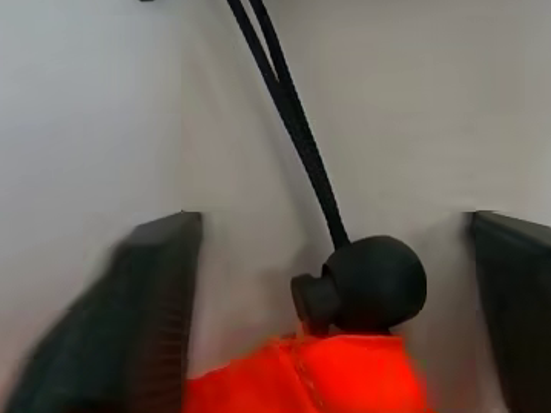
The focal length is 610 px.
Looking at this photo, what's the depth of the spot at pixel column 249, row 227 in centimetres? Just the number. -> 10.5
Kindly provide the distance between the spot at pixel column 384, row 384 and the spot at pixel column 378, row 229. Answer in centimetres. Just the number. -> 2.8
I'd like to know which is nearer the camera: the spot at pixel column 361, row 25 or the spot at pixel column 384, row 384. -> spot at pixel column 384, row 384
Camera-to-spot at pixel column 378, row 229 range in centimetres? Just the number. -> 10.5
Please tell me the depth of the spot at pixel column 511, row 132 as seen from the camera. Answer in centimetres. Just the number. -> 11.0
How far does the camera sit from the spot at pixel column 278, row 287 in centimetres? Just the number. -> 10.2
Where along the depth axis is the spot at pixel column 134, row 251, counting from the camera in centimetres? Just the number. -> 9.0
